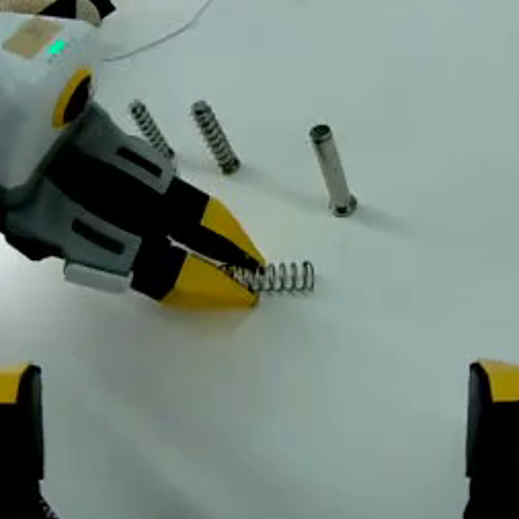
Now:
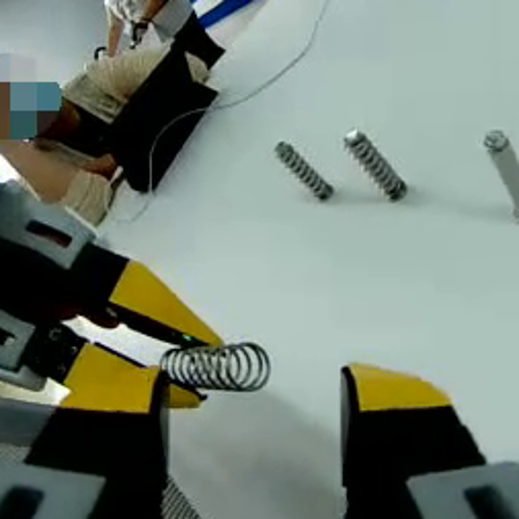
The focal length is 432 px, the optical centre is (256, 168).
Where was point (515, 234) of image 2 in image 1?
[325, 224]
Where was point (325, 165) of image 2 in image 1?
[170, 128]
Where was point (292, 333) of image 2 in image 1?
hidden
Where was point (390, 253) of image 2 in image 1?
hidden
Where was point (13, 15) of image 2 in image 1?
out of view
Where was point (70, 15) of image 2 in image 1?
out of view
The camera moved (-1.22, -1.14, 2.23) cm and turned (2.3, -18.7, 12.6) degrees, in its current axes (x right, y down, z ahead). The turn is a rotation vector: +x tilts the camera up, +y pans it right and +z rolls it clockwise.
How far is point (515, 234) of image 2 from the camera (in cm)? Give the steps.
In image 1: (325, 224)
Lens distortion: too large to triangulate
Depth ~ 19.2 cm
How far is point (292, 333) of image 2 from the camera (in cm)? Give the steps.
In image 1: hidden, so can't triangulate
Depth ~ 26.2 cm
